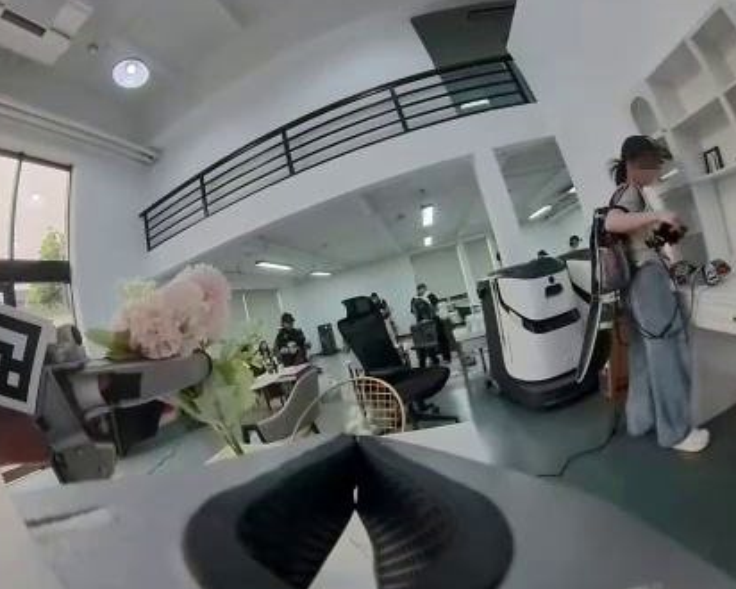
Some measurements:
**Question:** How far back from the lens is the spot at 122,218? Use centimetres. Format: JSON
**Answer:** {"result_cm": 369.1}

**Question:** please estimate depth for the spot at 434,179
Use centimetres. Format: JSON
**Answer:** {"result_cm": 373.8}

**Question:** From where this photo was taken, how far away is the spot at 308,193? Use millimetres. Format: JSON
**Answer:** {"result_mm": 3218}

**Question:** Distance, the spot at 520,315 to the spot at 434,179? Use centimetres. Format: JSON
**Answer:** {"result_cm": 263.3}

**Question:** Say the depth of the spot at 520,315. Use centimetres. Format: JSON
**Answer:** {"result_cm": 185.1}

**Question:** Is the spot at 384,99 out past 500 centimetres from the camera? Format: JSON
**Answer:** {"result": false}

